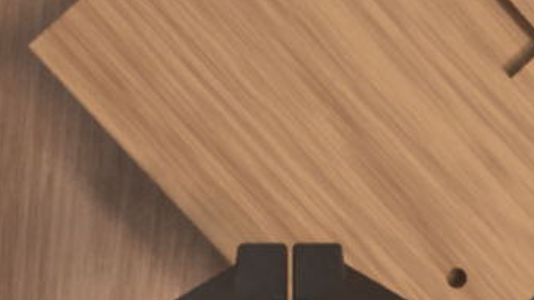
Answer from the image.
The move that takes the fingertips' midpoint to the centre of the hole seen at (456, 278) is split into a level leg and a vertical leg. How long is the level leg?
40 millimeters
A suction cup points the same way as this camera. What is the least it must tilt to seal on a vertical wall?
89°
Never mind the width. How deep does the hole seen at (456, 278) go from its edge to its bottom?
5 millimeters
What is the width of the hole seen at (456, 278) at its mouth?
5 millimeters
